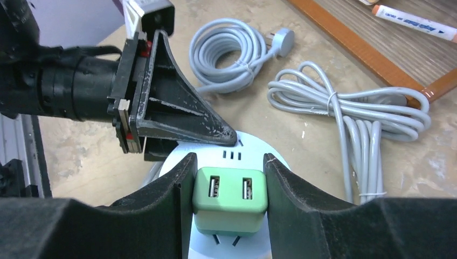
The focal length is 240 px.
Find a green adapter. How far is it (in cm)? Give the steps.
Position in the image: (230, 198)
Edges: (192, 199), (267, 204)
Span in pixels = √((267 − 192)² + (204 − 199)²) = 75 px
True span ≈ 3.6 cm
Depth = focal length × true span / span in pixels = 240 × 3.6 / 75 = 11.5 cm
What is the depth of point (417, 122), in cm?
22.3
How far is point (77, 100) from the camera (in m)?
0.187
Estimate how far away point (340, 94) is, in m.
0.262
